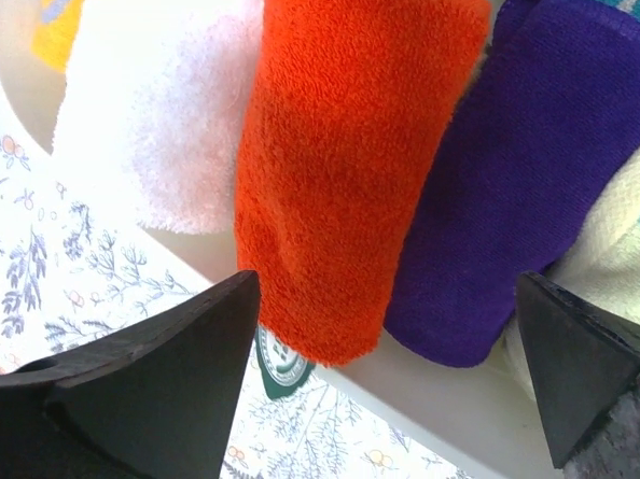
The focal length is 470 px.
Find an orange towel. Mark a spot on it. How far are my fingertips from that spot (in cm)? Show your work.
Where the fingertips would meet: pixel (386, 280), depth ~ 14.9 cm
Orange towel: pixel (376, 26), depth ~ 12.3 cm
Ahead = object depth - fingertip depth = 12.3 - 14.9 = -2.6 cm
Right of the fingertips ~ -0.2 cm
Down from the fingertips ~ -7.0 cm
Total distance = sqrt(ahead**2 + right**2 + down**2) = sqrt((-2.6)**2 + (-0.2)**2 + (-7.0)**2) = 7.5 cm
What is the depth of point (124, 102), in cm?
16.1
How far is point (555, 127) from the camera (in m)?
0.14
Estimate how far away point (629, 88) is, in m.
0.14
